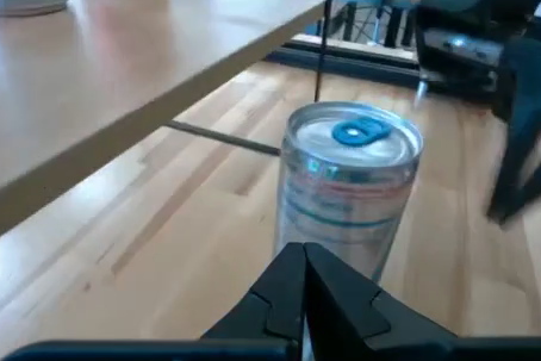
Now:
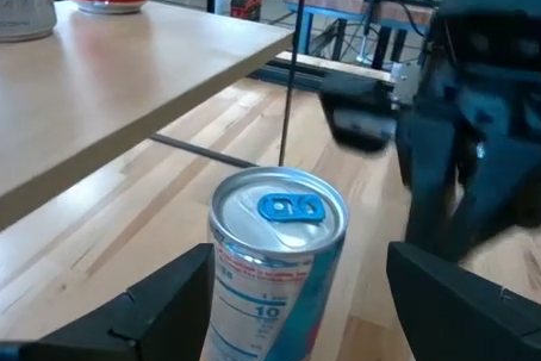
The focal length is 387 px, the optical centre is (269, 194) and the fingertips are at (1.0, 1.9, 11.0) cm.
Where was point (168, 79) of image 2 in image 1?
[194, 51]
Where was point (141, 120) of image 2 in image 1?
[168, 95]
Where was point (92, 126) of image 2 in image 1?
[114, 101]
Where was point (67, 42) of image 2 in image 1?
[81, 15]
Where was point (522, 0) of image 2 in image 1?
out of view
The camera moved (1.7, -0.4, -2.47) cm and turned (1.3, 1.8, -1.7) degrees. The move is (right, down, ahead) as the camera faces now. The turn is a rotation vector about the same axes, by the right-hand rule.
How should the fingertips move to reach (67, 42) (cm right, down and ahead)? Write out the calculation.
Match in image 1: (81, 15)
Lens distortion: small
Corrected for the turn = (81, 15) rotated by (-1.3, -1.8, 1.7) degrees = (73, 17)
Parallax in y = 17 - 42 = -25 px
Pixels from centre = 17 - 194 = -177 px
Depth = (focal length · move down - pixels from centre · move ahead) / parallax = (387 · (-0.4) - (-177) · (-2.47)) / (-25) = (-154.8 - 437.19) / (-25) = -591.99 / (-25) = 23.7 cm
Right of the camera ≈ -12.5 cm
Down from the camera ≈ -9.4 cm
Offset = (right, down, depth) - fingertips = (-12.5, -9.4, 23.7) - (1.0, 1.9, 11.0) = (-13.5, -11.3, 12.7) cm
Would closing now pinch that exact spot? no
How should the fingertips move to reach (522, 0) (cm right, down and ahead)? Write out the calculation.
Match in image 1: out of view, so can't triangulate
Estimated depth ≈ 13.8 cm
Right of the camera = (x - centre x) · depth / focal length = (522 - 269) · 13.8 / 387 = 9.0 cm
Down from the camera = (y - centre y) · depth / focal length = (0 - 194) · 13.8 / 387 = -6.9 cm
Offset = (right, down, depth) - fingertips = (9.0, -6.9, 13.8) - (1.0, 1.9, 11.0) = (8.0, -8.8, 2.8) cm
Would closing now pinch that exact spot? no
